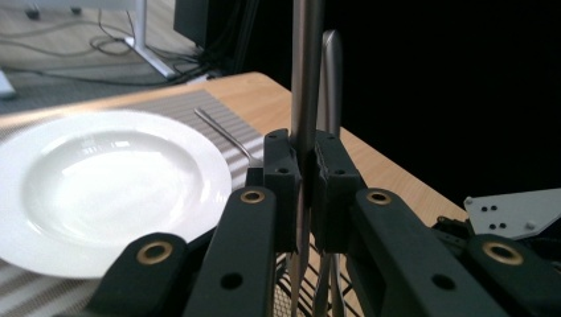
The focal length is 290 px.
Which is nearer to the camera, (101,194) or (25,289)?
(25,289)

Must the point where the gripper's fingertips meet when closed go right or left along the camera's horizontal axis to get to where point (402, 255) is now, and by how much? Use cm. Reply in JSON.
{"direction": "right", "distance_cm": 1.9}

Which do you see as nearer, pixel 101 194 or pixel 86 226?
pixel 86 226

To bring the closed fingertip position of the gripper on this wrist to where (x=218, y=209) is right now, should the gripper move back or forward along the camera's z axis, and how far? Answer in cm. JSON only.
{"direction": "forward", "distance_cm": 16.9}

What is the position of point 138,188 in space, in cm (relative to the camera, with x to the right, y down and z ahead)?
(-14.9, 3.1, 30.0)

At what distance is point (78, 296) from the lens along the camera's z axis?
218mm

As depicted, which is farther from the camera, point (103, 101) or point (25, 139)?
point (103, 101)

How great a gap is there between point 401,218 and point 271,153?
0.134ft

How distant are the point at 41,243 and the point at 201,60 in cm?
199.5

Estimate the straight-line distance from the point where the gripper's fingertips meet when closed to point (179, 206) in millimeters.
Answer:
223

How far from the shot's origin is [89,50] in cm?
171.6

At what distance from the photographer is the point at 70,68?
1.532 m

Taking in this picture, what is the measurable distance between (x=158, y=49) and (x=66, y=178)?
1978 mm

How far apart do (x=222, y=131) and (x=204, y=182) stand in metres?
0.139

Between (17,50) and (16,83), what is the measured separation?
0.340 metres

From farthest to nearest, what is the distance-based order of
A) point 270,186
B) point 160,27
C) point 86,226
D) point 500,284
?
point 160,27
point 86,226
point 270,186
point 500,284

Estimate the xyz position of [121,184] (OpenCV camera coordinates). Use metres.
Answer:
(-0.166, 0.027, 0.297)

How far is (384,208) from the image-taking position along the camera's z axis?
0.228ft

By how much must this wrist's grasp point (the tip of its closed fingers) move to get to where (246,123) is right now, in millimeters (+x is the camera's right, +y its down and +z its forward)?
(-59, -52, 358)

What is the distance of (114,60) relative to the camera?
171.5 cm

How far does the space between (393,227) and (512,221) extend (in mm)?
248

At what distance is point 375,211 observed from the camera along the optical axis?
68mm

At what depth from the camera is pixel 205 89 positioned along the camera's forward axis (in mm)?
512

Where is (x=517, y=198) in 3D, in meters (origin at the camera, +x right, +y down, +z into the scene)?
(0.209, 0.035, 0.251)

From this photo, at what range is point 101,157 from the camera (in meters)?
0.310

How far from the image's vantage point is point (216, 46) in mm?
1890

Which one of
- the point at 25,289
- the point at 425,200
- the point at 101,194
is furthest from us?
the point at 425,200
